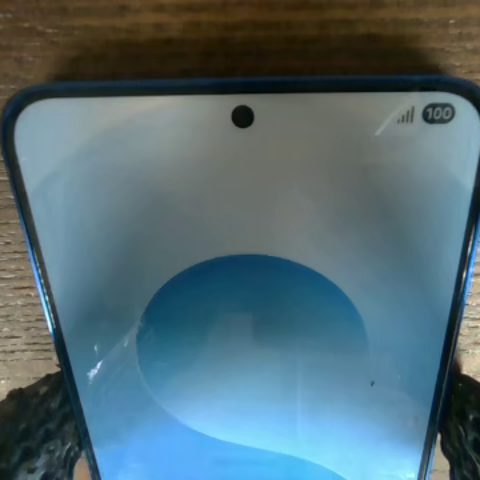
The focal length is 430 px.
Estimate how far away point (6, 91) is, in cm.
7.2
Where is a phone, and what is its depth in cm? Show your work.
Pixel: (251, 208)
Edges: (38, 282), (469, 277)
Apparent size = sqrt((469 - 38)^2 + (282 - 277)^2) = 431 px
True size ≈ 7.4 cm
Distance = focal length * true size / apparent size = 430 * 7.4 / 431 = 7.4 cm
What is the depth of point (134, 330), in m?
0.077
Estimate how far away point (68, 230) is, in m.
0.070
